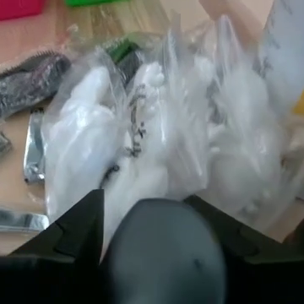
How far would the fingers have to move in a straight line to touch the dark round pot located at 159,252? Use meters.
=> 0.047 m.
